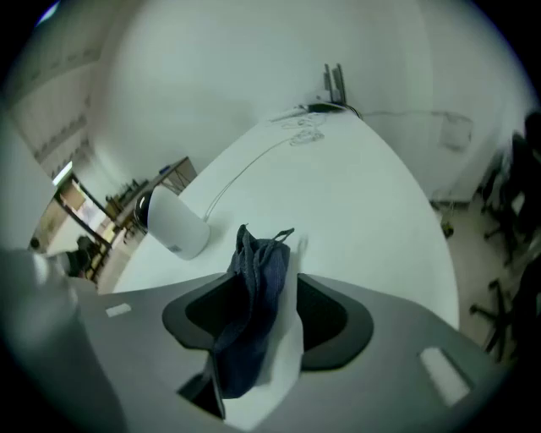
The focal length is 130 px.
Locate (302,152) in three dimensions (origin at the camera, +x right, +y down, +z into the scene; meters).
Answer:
(0.059, -0.110, 0.215)

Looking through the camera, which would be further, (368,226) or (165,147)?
(165,147)

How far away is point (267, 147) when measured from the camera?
0.287 m

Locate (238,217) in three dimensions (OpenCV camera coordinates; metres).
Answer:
(-0.040, 0.006, 0.161)

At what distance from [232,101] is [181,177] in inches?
43.84

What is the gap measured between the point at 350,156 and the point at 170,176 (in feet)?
6.250

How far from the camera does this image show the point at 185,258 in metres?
0.145

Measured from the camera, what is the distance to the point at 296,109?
19.13 inches

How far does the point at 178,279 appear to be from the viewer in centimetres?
12.8

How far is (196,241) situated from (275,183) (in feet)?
0.440

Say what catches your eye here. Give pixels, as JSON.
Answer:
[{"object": "cloth", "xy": [254, 295]}]

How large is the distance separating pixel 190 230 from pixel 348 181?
210 mm

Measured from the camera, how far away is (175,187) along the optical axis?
5.202ft

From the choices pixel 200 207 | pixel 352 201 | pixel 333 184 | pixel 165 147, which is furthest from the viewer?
pixel 165 147

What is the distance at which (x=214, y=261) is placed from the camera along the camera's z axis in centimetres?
12.8

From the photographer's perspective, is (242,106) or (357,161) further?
(242,106)

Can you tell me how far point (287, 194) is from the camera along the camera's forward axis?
0.158 m

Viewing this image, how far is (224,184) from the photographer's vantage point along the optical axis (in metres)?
0.240
